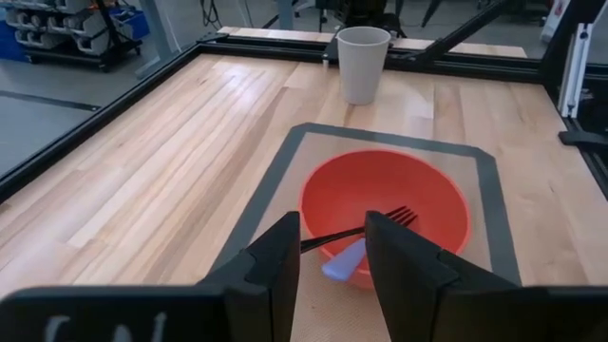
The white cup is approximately 6.9 centimetres in width.
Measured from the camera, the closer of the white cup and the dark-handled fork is the dark-handled fork.
